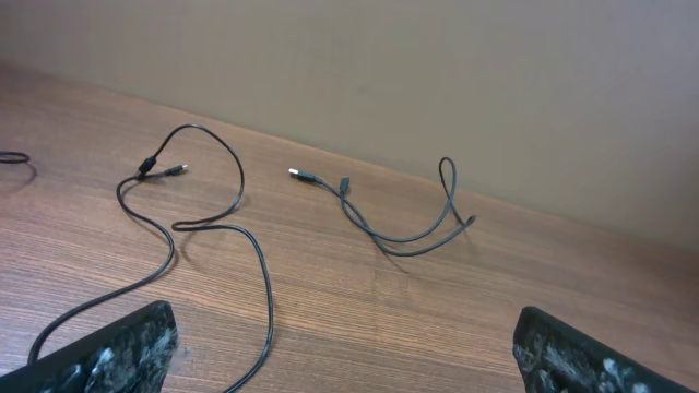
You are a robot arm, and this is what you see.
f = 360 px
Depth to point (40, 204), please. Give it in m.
0.319 m
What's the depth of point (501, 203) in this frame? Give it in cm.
64.7 cm
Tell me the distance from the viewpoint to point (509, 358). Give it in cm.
33.3 cm
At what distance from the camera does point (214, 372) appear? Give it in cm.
24.1 cm
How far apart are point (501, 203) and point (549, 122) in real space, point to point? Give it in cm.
16.0 cm
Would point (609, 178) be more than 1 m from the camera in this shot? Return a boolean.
false
